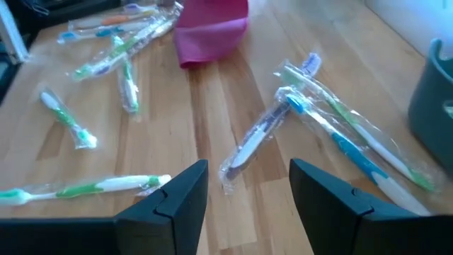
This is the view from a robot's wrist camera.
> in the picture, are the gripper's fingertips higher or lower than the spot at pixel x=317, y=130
lower
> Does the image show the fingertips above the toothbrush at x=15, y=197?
yes
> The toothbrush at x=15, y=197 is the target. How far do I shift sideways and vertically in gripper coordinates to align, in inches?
9.8 inches left and 4.1 inches down
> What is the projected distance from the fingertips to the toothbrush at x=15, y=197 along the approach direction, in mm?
approximately 110 millimetres
